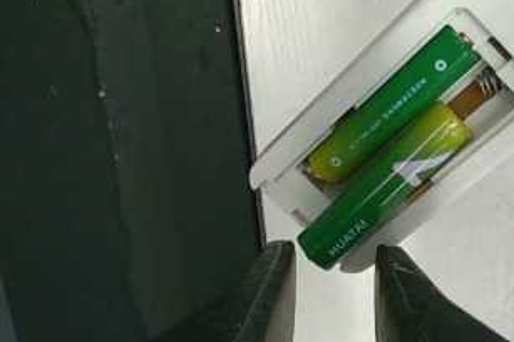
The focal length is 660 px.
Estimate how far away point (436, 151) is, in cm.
13.3
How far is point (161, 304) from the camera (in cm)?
33.1
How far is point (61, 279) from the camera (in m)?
0.329
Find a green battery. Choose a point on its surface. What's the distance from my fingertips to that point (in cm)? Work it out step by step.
Where the fingertips would meet: pixel (331, 260), depth: about 14.9 cm
Green battery: pixel (446, 57), depth: about 12.7 cm
Ahead = object depth - fingertip depth = 12.7 - 14.9 = -2.2 cm
Right of the fingertips: about 2.2 cm
Down from the fingertips: about -4.2 cm
Straight-line distance = sqrt(ahead^2 + right^2 + down^2) = sqrt((-2.2)^2 + 2.2^2 + (-4.2)^2) = 5.2 cm
